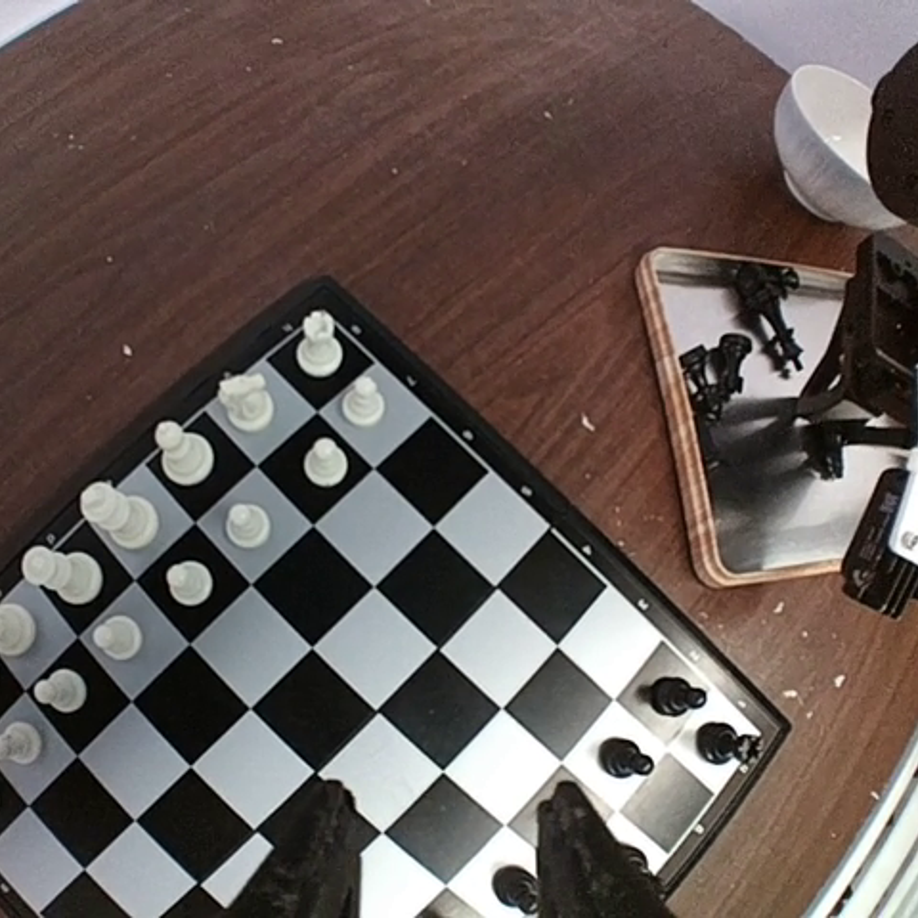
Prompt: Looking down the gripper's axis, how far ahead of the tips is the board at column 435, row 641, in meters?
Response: 0.120 m

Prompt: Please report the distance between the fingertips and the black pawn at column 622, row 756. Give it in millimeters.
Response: 151 mm

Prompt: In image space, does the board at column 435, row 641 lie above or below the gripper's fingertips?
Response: above

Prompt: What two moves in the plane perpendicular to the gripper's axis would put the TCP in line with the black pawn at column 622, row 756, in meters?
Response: 0.065 m to the right, 0.098 m down

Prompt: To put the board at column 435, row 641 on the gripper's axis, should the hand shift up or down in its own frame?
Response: down

